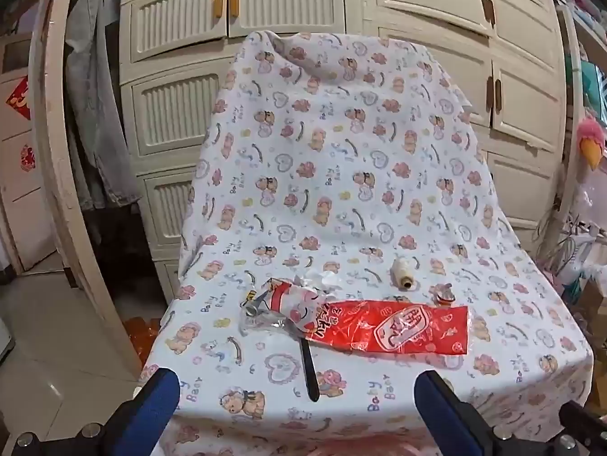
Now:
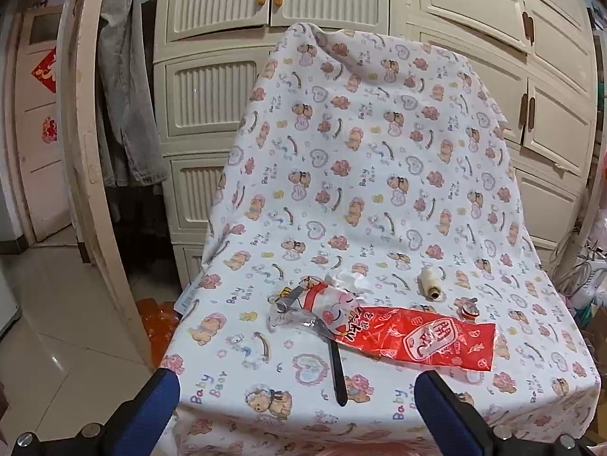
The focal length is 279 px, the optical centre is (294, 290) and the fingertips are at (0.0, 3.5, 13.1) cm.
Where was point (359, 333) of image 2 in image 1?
[329, 329]
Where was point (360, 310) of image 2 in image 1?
[327, 306]
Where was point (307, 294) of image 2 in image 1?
[272, 296]
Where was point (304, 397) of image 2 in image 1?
[277, 396]
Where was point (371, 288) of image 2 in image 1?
[341, 284]
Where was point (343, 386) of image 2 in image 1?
[315, 382]
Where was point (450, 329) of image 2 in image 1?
[421, 316]
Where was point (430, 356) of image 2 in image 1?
[402, 344]
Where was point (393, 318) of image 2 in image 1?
[361, 311]
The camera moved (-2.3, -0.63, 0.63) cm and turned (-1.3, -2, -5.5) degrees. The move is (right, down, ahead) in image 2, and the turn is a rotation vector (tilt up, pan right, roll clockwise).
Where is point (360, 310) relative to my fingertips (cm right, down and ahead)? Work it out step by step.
In image 1: (327, 306)
Lens distortion: small
Without the rotation = (327, 306) rotated by (1.3, 2, 5.5) degrees = (335, 303)
Disparity in x = 335 - 360 = -25 px
Pixels from centre = 335 - 294 = 41 px
Depth = (focal length * move right - pixels from centre * move ahead) / disparity = (279 * (-2.3) - 41 * 0.63) / (-25) = (-641.7 - 25.83) / (-25) = -667.53 / (-25) = 26.7 cm
Right of the camera ~ 6.5 cm
Down from the camera ~ 1.9 cm
Offset = (right, down, depth) - fingertips = (6.5, 1.9, 26.7) - (0.0, 3.5, 13.1) = (6.5, -1.6, 13.6) cm
If I closed now, would that point be between the fingertips? no
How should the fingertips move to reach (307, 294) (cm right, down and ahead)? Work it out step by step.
In image 1: (272, 296)
Lens distortion: small
Without the rotation = (272, 296) rotated by (1.3, 2, 5.5) degrees = (282, 288)
Disparity in x = 282 - 307 = -25 px
Pixels from centre = 282 - 294 = -12 px
Depth = (focal length * move right - pixels from centre * move ahead) / disparity = (279 * (-2.3) - (-12) * 0.63) / (-25) = (-641.7 - (-7.56)) / (-25) = -634.14 / (-25) = 25.4 cm
Right of the camera = (x - centre x) * depth / focal length = (307 - 294) * 25.4 / 279 = 1.2 cm
Down from the camera = (y - centre y) * depth / focal length = (294 - 290) * 25.4 / 279 = 0.4 cm
Offset = (right, down, depth) - fingertips = (1.2, 0.4, 25.4) - (0.0, 3.5, 13.1) = (1.2, -3.1, 12.3) cm
If I closed now, would that point be between the fingertips? no
